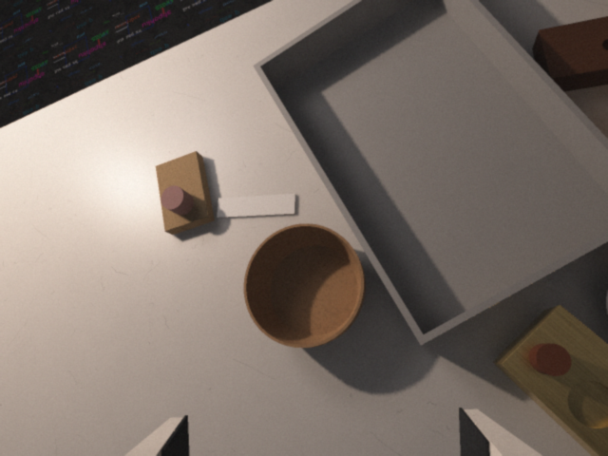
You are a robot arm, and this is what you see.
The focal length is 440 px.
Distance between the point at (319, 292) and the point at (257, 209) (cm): 11.4 centimeters
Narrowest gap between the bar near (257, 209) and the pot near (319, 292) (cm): 3.3 centimeters
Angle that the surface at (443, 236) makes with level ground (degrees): 0°
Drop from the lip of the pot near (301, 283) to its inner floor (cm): 4.3 centimeters
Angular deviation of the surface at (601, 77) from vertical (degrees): 0°
